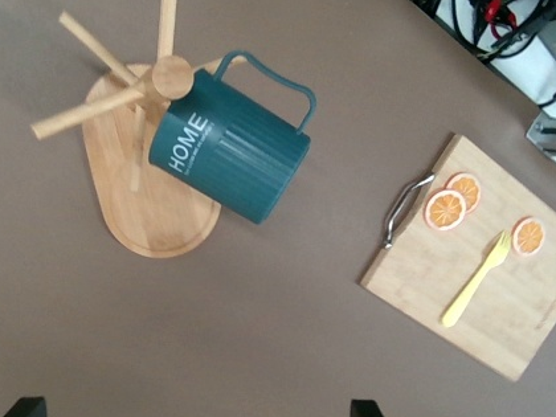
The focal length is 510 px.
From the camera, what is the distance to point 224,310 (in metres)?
0.643

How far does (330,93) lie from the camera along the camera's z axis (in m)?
0.644

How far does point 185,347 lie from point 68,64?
0.360m

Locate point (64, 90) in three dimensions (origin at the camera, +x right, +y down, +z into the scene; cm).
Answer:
(-22.9, -12.6, 53.7)

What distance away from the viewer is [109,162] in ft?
1.832

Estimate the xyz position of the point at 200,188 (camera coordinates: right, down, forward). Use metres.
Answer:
(-0.058, -0.014, 0.378)

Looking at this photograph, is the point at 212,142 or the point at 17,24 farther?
the point at 17,24

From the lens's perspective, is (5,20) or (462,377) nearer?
(5,20)

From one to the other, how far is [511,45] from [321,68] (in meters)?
0.281

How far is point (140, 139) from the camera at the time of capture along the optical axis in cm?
44.8

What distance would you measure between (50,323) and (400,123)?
1.635ft

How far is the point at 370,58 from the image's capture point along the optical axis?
25.74 inches

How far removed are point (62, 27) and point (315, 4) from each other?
11.31 inches

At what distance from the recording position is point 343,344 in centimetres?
71.2

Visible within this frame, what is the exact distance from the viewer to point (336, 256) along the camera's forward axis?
686 mm

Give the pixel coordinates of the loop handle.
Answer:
(269, 88)

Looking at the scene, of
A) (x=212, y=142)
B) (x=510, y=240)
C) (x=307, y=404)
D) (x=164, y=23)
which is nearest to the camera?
(x=164, y=23)

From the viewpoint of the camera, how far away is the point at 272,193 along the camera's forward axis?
365 mm
